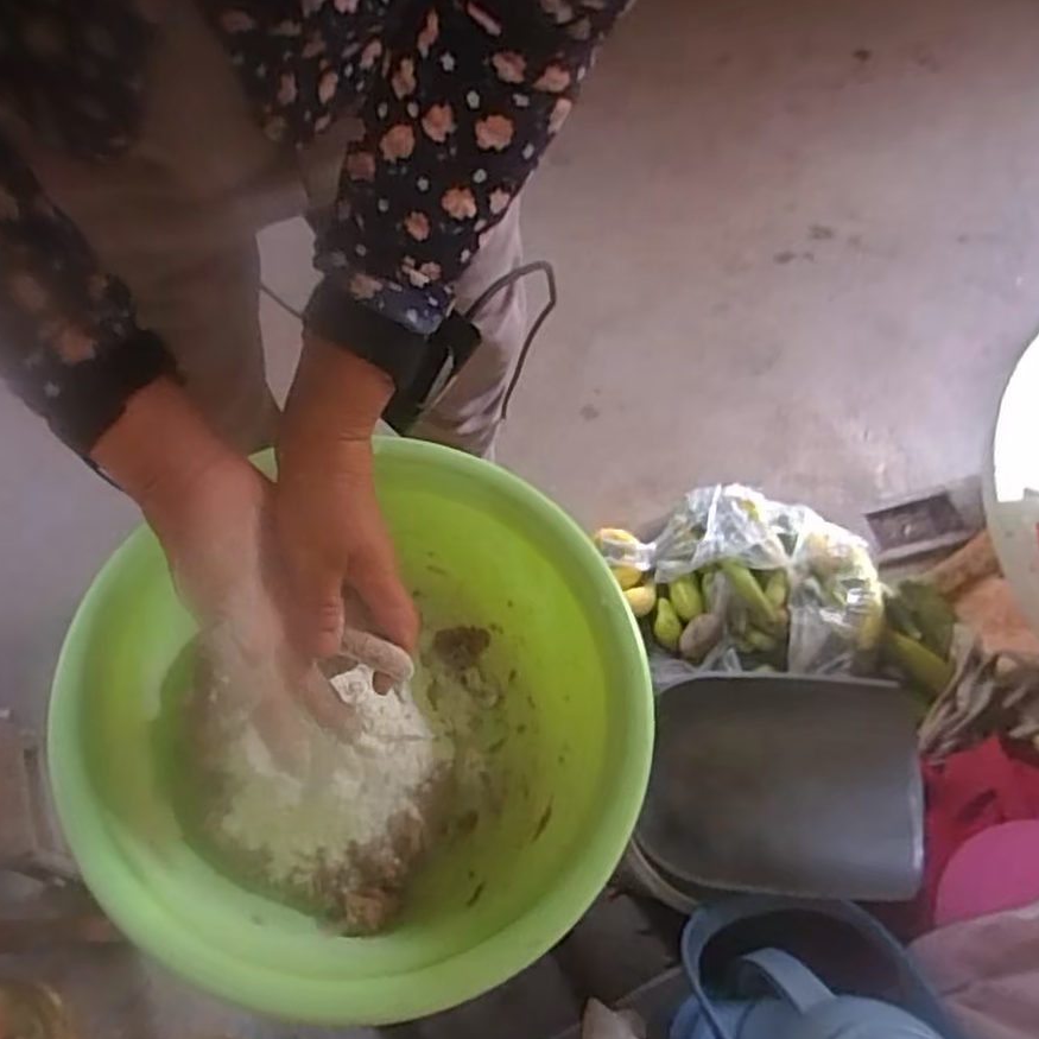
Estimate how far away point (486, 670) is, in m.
0.45
